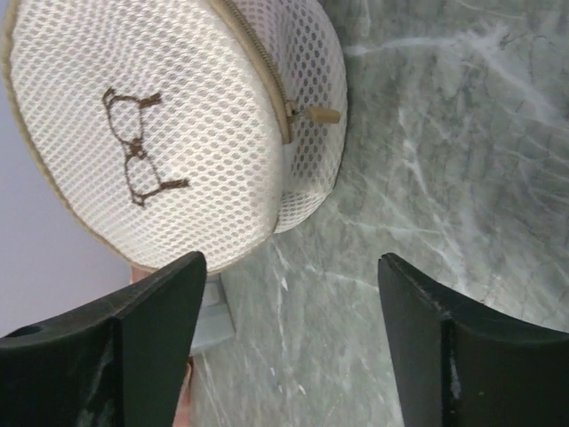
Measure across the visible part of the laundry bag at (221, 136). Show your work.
Real span ≈ 17.4 cm
Opposite edges: (23, 136), (343, 136)
Span in pixels = 343 - 23 = 320 px
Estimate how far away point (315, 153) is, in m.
0.199
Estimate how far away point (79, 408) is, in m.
0.066
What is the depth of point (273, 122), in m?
0.154
